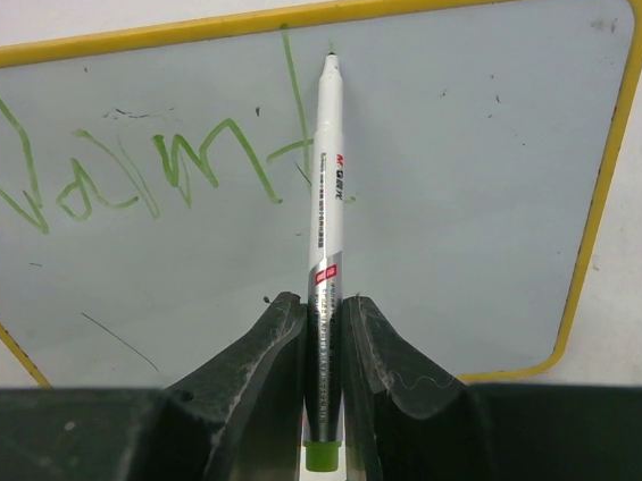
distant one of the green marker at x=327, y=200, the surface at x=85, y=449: the green marker at x=327, y=200
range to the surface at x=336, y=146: 15.1 cm
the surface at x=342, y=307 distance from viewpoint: 13.2 cm
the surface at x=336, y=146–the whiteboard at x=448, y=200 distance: 7.4 cm
